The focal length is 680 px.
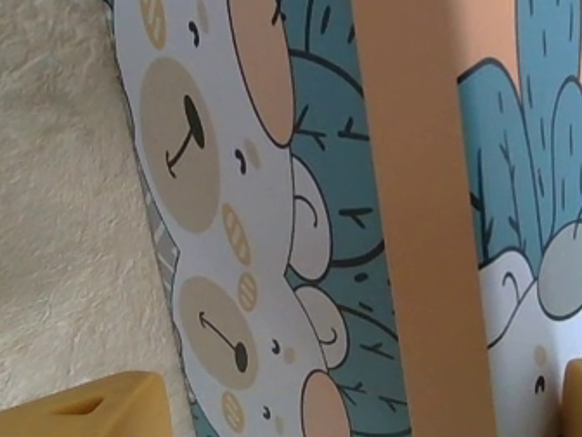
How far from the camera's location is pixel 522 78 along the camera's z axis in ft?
0.268

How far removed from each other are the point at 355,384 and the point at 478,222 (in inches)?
1.49

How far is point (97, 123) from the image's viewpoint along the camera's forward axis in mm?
121

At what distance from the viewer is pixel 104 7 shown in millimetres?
119

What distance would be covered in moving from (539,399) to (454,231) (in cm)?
2.9

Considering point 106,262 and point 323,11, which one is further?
point 106,262

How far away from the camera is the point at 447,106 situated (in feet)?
0.251

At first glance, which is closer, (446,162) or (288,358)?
(446,162)

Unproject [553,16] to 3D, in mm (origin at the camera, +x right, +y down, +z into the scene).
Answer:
(35, -27, 87)

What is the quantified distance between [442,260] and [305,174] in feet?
0.079

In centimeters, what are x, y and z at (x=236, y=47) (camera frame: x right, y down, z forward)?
(-0.8, -2.5, 9.9)

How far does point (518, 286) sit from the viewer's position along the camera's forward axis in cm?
8.6

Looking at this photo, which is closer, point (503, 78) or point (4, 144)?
point (503, 78)

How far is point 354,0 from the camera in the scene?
0.081m

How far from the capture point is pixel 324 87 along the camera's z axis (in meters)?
0.089

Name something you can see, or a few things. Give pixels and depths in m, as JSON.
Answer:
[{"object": "box", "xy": [392, 172], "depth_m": 0.085}]

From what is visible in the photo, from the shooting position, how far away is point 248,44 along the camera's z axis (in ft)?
0.316
